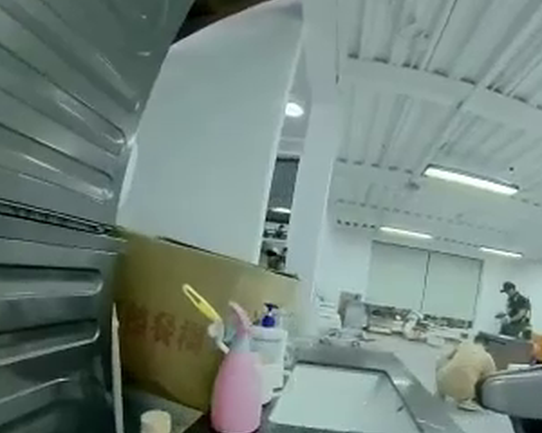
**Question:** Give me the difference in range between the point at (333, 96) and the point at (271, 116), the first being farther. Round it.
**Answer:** 0.8 m

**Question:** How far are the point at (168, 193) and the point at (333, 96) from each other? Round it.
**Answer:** 1.6 m

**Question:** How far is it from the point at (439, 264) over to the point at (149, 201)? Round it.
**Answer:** 4.4 m

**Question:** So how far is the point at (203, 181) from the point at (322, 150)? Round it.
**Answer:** 1.2 m

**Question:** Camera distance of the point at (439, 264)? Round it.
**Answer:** 4.1 m

